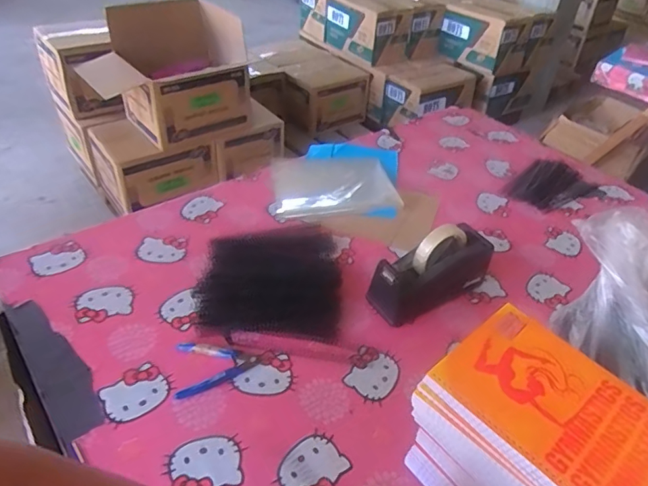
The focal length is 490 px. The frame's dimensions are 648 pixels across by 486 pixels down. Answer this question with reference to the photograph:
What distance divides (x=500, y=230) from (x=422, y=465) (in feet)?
1.89

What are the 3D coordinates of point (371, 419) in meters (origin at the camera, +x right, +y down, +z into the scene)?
(0.063, 0.234, 0.660)

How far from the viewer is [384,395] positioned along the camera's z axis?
2.263ft

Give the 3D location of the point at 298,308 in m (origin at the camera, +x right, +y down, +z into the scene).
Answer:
(-0.039, 0.103, 0.785)

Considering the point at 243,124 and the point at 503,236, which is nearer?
the point at 503,236

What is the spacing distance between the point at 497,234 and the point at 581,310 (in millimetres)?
340

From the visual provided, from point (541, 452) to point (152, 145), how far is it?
2.08 m

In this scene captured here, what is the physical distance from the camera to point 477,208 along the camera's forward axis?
1.06 meters

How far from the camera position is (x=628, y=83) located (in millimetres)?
1977

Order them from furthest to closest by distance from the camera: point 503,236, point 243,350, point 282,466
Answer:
point 503,236, point 243,350, point 282,466

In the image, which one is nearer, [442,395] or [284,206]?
[442,395]

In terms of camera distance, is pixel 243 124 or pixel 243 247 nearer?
pixel 243 247

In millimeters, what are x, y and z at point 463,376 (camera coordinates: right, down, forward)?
(137, 130, 477)

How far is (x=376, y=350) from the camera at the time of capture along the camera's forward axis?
74.1 cm

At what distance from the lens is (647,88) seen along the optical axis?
1951 millimetres

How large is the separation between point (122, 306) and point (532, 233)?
2.562 feet

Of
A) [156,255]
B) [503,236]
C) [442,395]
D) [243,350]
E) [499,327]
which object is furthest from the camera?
[503,236]

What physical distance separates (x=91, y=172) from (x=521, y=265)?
2.17 metres

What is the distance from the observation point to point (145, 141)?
7.228 feet

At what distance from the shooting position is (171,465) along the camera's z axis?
60.1 centimetres

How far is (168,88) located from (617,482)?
199.0cm

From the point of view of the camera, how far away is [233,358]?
2.350ft

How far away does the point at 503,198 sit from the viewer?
3.584 feet
